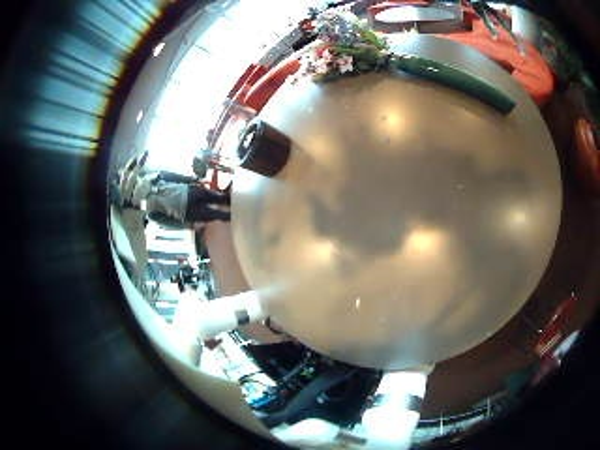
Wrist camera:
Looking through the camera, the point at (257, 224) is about 32.0cm away.
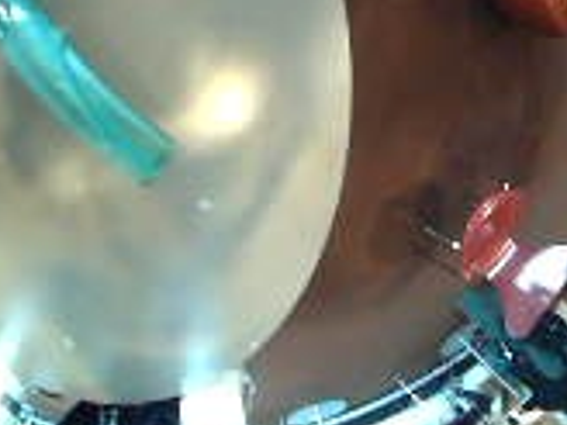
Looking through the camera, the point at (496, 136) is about 126.3cm away.
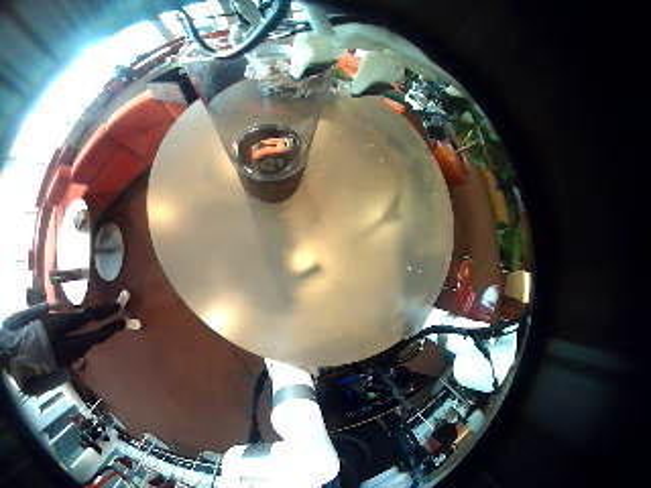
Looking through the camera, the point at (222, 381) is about 115.0cm away.
